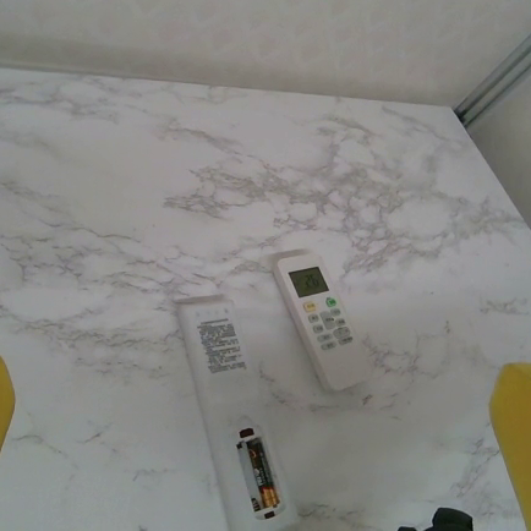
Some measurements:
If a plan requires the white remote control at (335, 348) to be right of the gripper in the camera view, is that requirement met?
yes
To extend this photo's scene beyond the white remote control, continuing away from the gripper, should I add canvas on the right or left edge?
right
